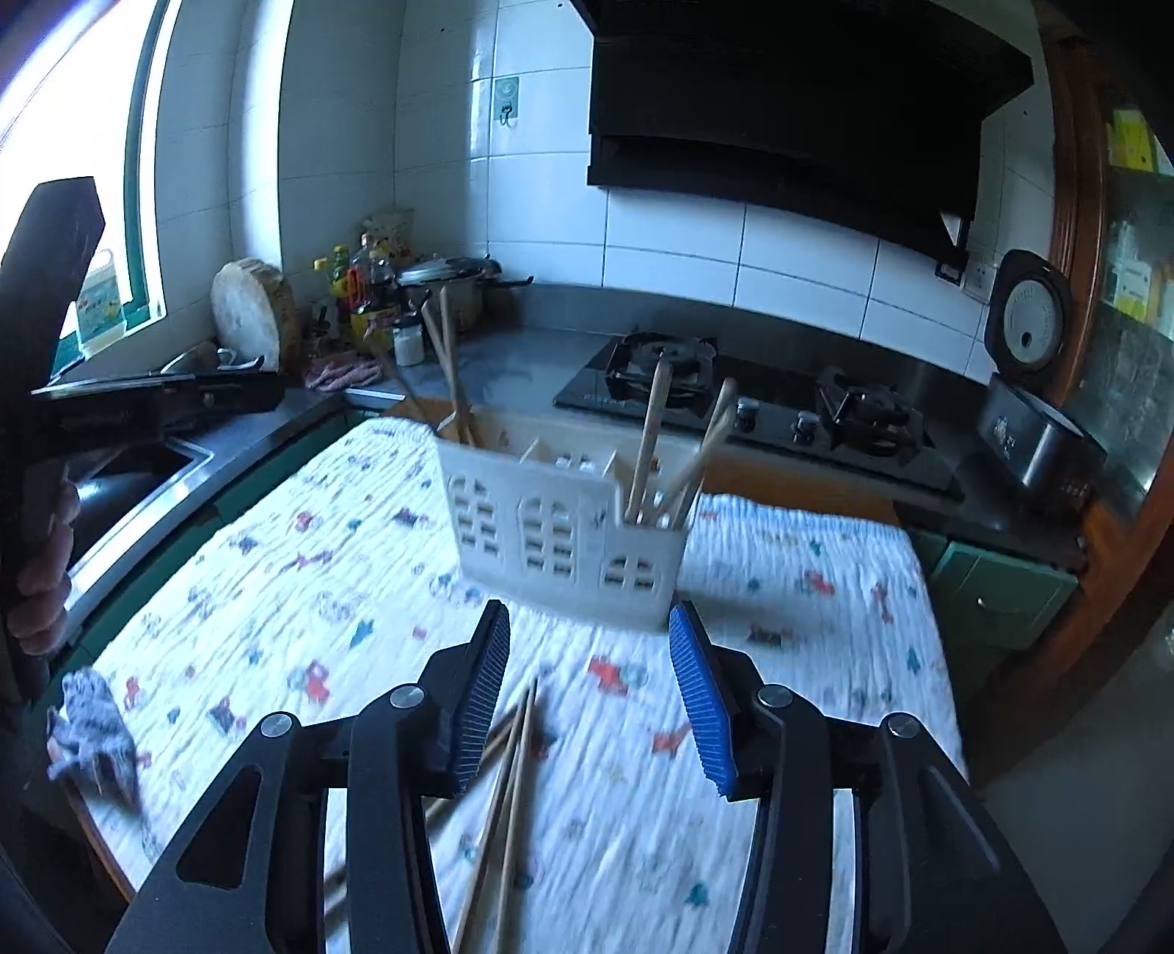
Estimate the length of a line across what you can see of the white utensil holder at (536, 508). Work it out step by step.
Real size ≈ 15.0 cm
Edge pixels: (547, 608), (569, 422)
Apparent size = √((569 − 547)² + (608 − 422)²) = 187 px
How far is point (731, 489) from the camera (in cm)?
53.9
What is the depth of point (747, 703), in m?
0.080
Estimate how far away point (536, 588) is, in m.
0.358
